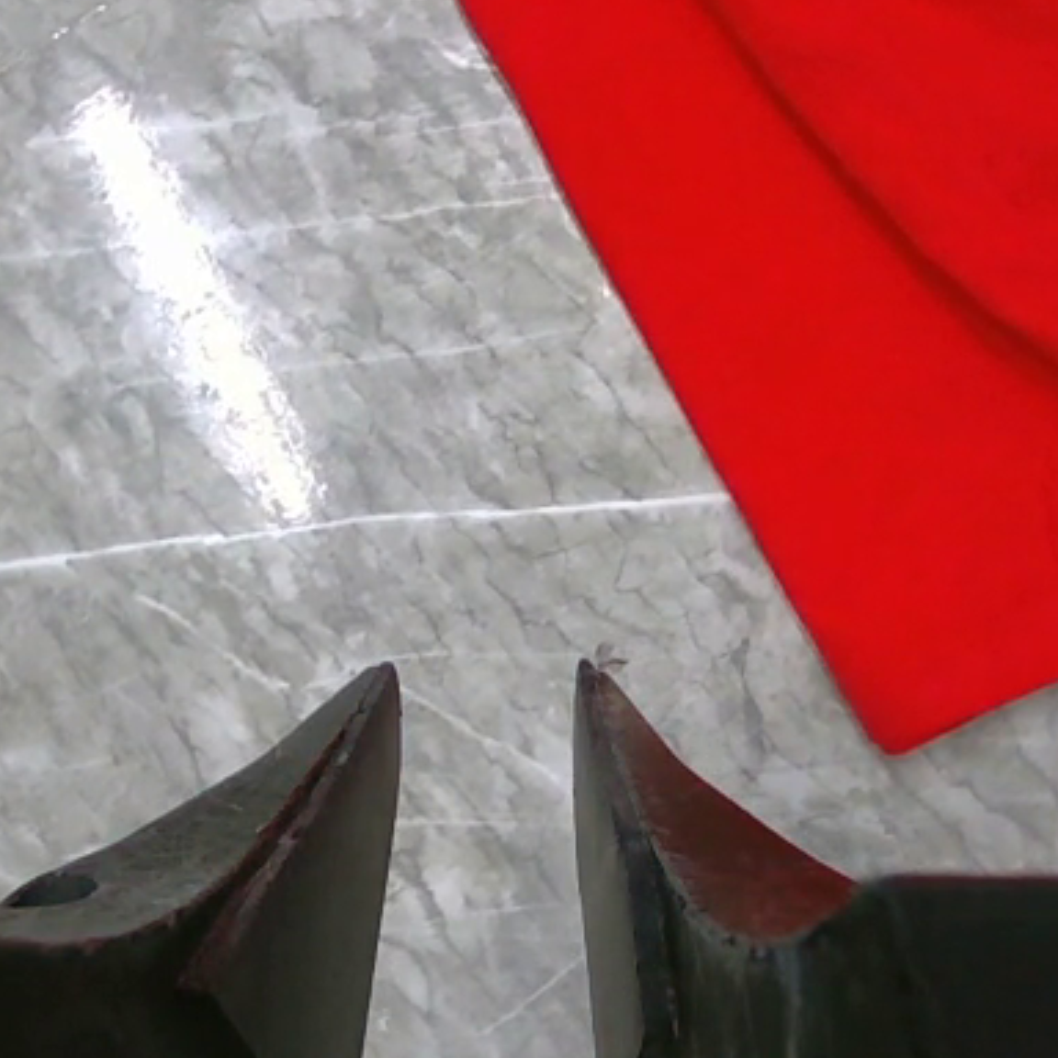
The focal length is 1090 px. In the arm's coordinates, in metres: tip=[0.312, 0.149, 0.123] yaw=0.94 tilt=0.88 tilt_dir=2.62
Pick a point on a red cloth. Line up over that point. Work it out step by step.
Red cloth: at (979, 208)
Going straight down, the gripper lands at: (564, 635)
Offset right in the picture ~ 0.094 m
Offset up in the picture ~ 0.098 m
Picture right, in the arm's axes = (cos(yaw), sin(yaw)) = (cos(0.94), sin(0.94)) = (0.590, 0.808)
Picture up, in the arm's axes = (-sin(yaw), cos(yaw)) = (-0.808, 0.590)
Move = offset right * picture right + offset up * picture up = 0.094 * (0.590, 0.808) + 0.098 * (-0.808, 0.590) = (-0.024, 0.134) m
New position = tip + move = (0.312, 0.149) + (-0.024, 0.134) = (0.288, 0.283) m
Length of the move = sqrt((-0.024)**2 + 0.134**2) = 0.136 m
Lined up before the move (within 0.02 m)? 0.136 >= 0.02, so no
